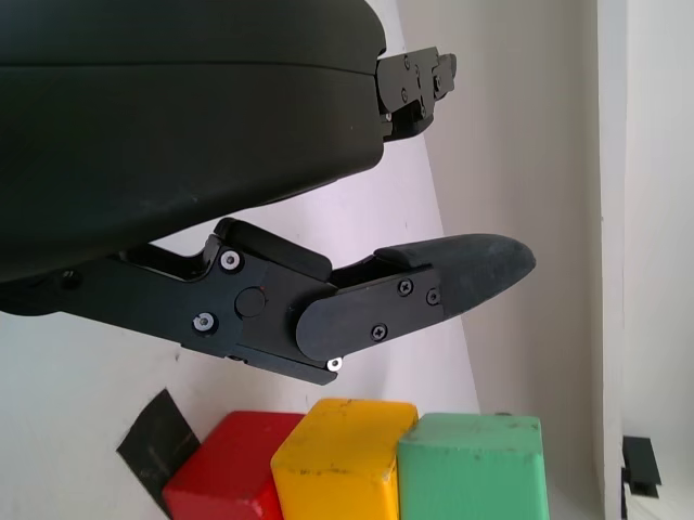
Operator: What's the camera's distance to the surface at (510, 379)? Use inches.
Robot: 29.5 in
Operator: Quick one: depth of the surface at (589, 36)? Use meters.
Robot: 0.450 m
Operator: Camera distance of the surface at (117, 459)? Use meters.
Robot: 0.145 m
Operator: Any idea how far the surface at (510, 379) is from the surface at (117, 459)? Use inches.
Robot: 28.4 in
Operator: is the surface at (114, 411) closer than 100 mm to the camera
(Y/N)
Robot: N
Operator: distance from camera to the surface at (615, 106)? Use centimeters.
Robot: 45.3 cm
